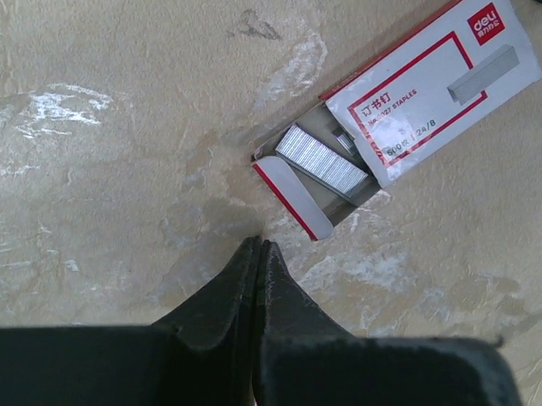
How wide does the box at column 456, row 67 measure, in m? Roughly 0.039 m.
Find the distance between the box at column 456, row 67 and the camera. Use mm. Maybe 137 mm.
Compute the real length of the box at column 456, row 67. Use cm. Probably 10.0 cm.
